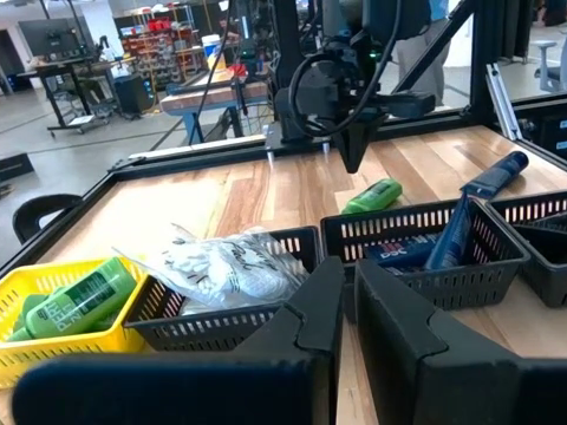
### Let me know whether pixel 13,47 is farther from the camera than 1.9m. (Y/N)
Y

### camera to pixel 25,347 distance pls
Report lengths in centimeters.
29.5

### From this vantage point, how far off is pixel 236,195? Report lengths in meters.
0.622

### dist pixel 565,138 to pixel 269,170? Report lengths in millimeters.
581

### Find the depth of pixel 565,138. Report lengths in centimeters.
70.6

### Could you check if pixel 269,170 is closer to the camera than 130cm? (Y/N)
Y

